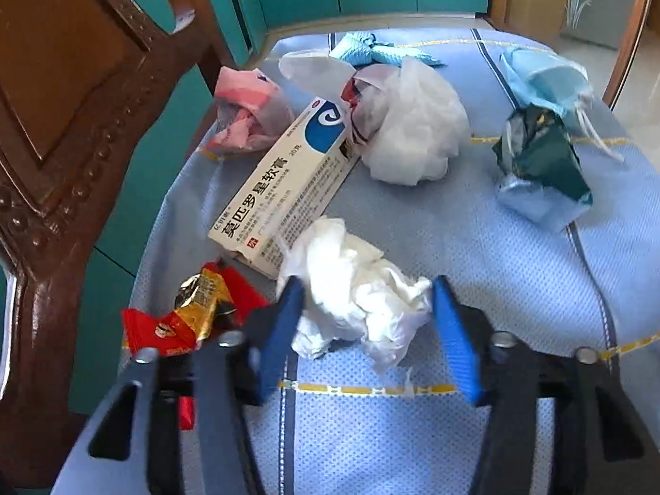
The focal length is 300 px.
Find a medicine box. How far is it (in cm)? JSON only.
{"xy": [286, 188], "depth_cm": 16.5}
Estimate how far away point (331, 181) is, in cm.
18.2
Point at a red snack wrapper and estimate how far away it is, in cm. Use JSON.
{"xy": [199, 309], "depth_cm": 12.0}
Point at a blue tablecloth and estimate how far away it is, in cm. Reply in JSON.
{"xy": [475, 260], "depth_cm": 14.7}
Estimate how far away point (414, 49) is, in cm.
27.2
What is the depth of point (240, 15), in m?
1.055
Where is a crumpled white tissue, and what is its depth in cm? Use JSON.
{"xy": [349, 275], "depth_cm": 10.2}
